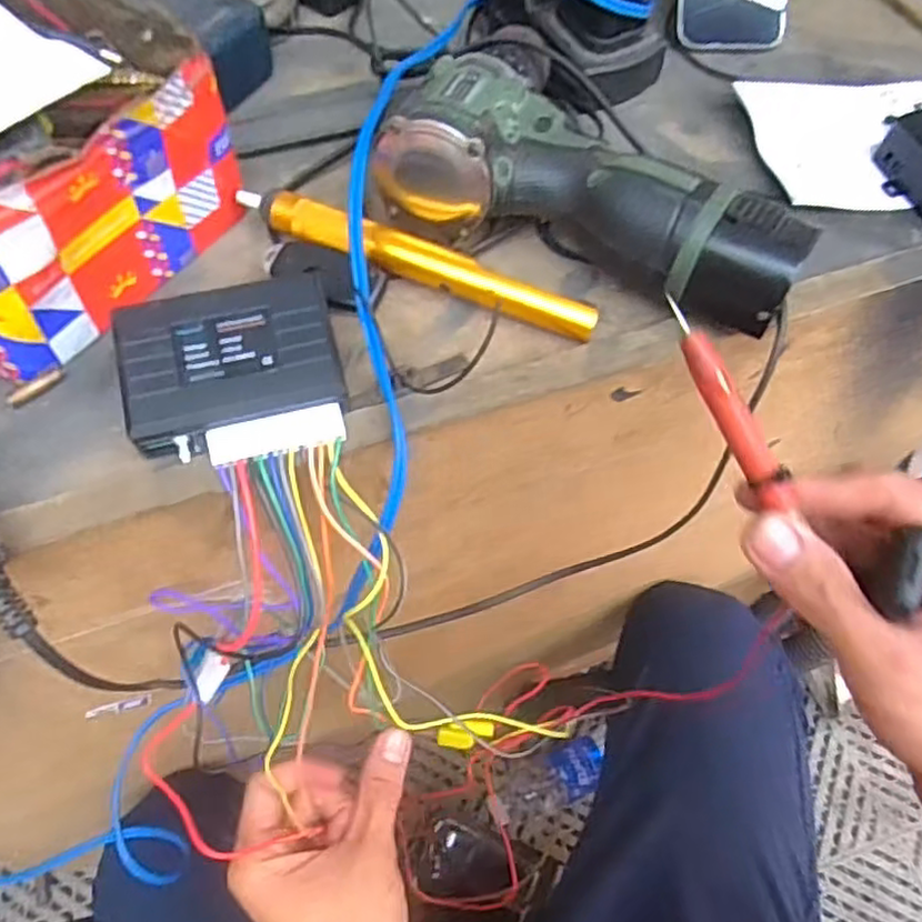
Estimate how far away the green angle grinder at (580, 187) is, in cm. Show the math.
Opposite edges: (387, 116), (773, 315)
Actual span across the view ≈ 20.6 cm
Span in the image = √((773 − 387)² + (315 − 116)²) = 434 px
Focal length ≈ 730 px
Distance from the camera = focal length × actual span / span in the image = 730 × 20.6 / 434 = 34.6 cm
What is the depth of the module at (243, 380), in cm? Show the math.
Opposite edges: (120, 395), (339, 355)
Actual span across the view ≈ 9.2 cm
Span in the image = √((339 − 120)² + (395 − 355)²) = 223 px
Distance from the camera = focal length × actual span / span in the image = 730 × 9.2 / 223 = 30.1 cm
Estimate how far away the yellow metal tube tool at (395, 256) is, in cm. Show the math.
Opposite edges: (235, 194), (596, 324)
Actual span across the view ≈ 18.2 cm
Span in the image = √((596 − 235)² + (324 − 194)²) = 384 px
Distance from the camera = focal length × actual span / span in the image = 730 × 18.2 / 384 = 34.6 cm
